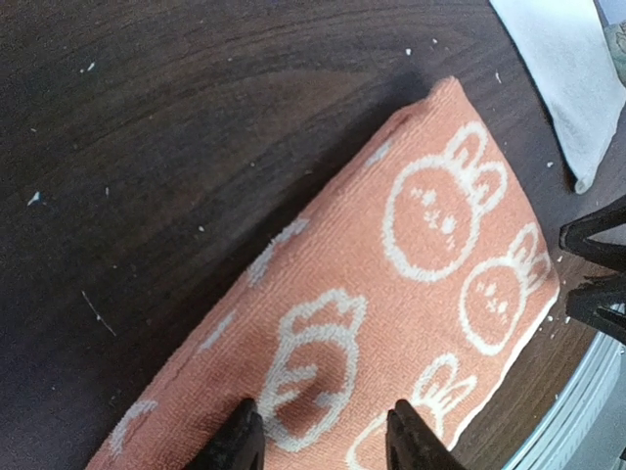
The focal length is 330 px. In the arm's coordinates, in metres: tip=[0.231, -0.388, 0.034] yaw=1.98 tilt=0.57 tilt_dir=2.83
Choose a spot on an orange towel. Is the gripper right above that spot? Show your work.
Orange towel: pixel (409, 284)
Where the gripper would land: (311, 399)
Error right in the picture: about 0.038 m
Error up in the picture: about 0.039 m
Picture right, in the arm's axes = (cos(yaw), sin(yaw)) = (cos(1.98), sin(1.98)) = (-0.398, 0.917)
Picture up, in the arm's axes = (-sin(yaw), cos(yaw)) = (-0.917, -0.398)
Move = error right * picture right + error up * picture up = 0.038 * (-0.398, 0.917) + 0.039 * (-0.917, -0.398) = (-0.051, 0.019) m
Target = tip + move = (0.231, -0.388) + (-0.051, 0.019) = (0.180, -0.369) m
Length of the move = sqrt((-0.051)^2 + 0.019^2) = 0.054 m
Lined up (within 0.02 m)? 0.054 >= 0.02, so no
